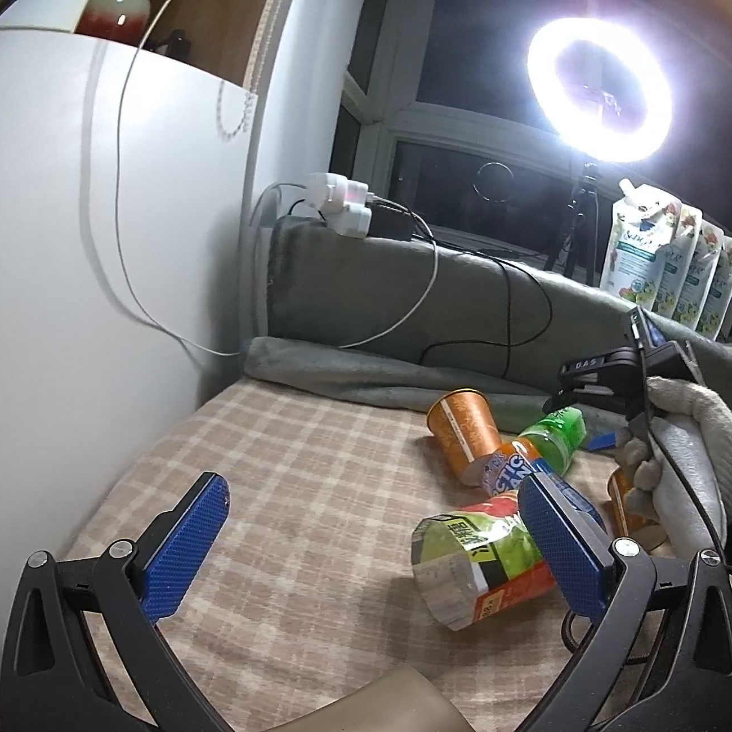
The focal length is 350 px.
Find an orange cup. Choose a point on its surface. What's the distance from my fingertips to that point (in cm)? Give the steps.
Where the fingertips would meet: pixel (373, 464), depth ≈ 13.1 cm
Orange cup: pixel (460, 420), depth ≈ 32.6 cm
Ahead = object depth − fingertip depth = 32.6 − 13.1 = 19.5 cm
Right of the fingertips ≈ 8.4 cm
Down from the fingertips ≈ 1.0 cm
Straight-line distance = √(ahead² + right² + down²) = √(19.5² + 8.4² + 1.0²) = 21.3 cm
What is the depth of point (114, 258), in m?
0.234
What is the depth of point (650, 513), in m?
0.171
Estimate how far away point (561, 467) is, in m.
0.293
